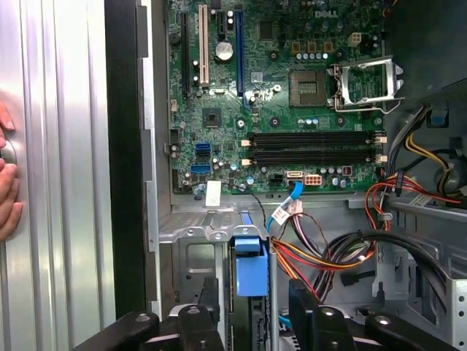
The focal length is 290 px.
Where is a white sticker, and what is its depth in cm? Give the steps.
Pixel: (214, 186)
Edges: (212, 206), (214, 181)
Span in the image = √((214 - 212)² + (206 - 181)²) = 25 px
True span ≈ 2.5 cm
Depth = focal length · true span / span in the image = 290 · 2.5 / 25 = 29.0 cm
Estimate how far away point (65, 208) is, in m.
0.35
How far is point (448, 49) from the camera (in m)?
0.24
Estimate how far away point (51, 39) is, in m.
0.34
